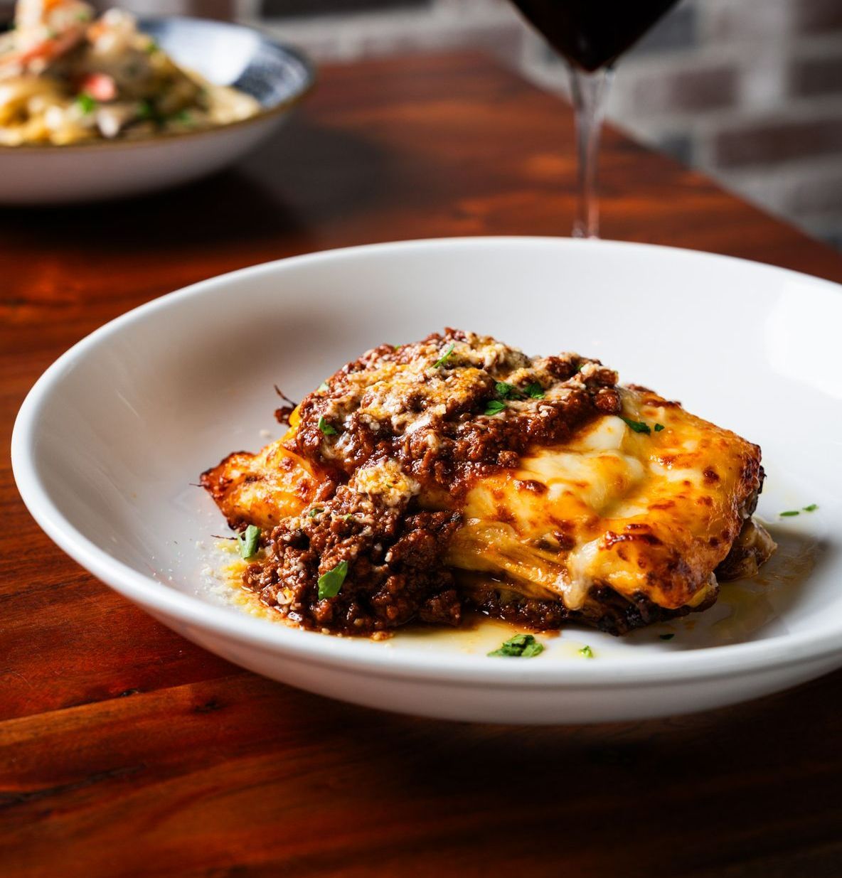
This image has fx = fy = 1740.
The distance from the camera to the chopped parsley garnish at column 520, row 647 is 42.3 centimetres.
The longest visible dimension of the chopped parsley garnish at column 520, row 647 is 1.3 centimetres.
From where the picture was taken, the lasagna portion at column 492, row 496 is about 43.5 centimetres away.
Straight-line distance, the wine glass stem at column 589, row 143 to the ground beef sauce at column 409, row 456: 26.1 centimetres.
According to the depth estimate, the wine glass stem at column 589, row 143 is 67.0 centimetres from the camera.
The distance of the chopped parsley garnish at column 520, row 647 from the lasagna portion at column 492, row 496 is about 3.9 centimetres.
